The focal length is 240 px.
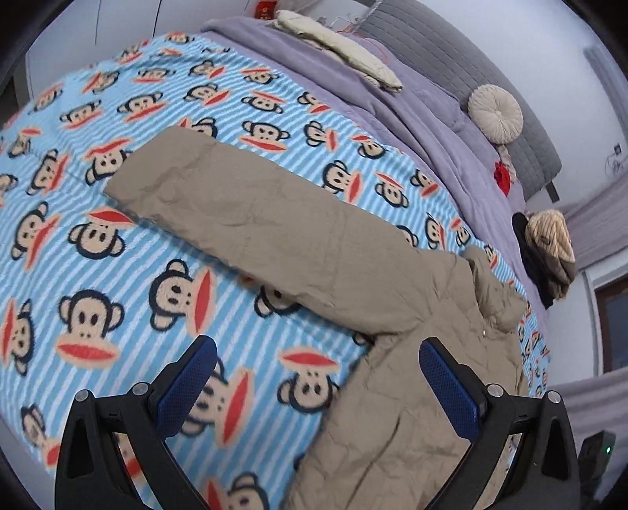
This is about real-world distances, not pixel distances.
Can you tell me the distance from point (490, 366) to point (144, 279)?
0.583 meters

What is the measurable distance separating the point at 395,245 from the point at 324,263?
123 mm

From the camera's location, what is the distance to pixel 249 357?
0.214m

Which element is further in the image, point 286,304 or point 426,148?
point 426,148

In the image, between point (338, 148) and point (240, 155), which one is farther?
point (338, 148)

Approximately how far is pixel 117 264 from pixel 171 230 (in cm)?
6.8

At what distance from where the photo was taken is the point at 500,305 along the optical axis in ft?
1.307

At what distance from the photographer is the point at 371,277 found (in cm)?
28.7

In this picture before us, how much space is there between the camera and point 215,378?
18.9 centimetres

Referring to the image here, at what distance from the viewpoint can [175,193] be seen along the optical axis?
0.718 ft

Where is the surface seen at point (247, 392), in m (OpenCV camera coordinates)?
(-0.064, 0.115, 0.197)

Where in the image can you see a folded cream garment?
(341, 51)

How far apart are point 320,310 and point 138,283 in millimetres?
187

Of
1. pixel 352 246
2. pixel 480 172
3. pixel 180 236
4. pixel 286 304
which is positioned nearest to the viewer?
pixel 180 236

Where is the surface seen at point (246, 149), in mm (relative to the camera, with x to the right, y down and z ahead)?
(-91, -154, 279)

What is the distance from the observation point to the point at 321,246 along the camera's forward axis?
0.272 m

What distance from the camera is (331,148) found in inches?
14.93

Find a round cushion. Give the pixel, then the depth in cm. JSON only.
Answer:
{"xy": [495, 113], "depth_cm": 89.2}

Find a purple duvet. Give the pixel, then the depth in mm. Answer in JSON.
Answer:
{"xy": [353, 90], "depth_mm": 494}

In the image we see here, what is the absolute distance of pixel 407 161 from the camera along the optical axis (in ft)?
1.513
